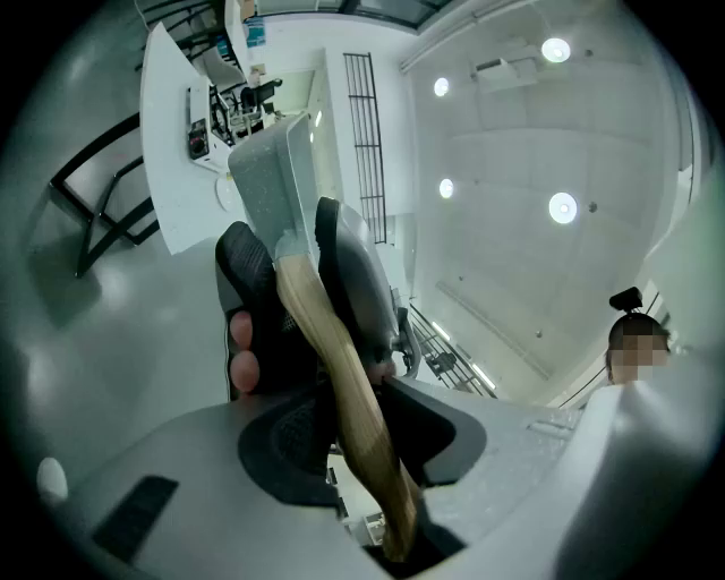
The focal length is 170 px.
Prompt: How far off is pixel <474, 274> from whoever took this picture?
Response: 14.9 feet

Prompt: the camera and pixel <508, 317> more than 30 feet apart? Return a boolean.
Response: false

Prompt: please estimate depth for pixel <410, 173>
Response: 16.0 feet

Prompt: Say the depth of pixel <495, 377>.
Response: 13.5 feet

Prompt: Say whether the pan handle at pixel <340, 373> is located less than 0.2 feet from the camera that shot this. Return a boolean.
Response: false

Prompt: Next: pixel <470, 293> or pixel <288, 264>, which is closer to the camera?
Response: pixel <288, 264>

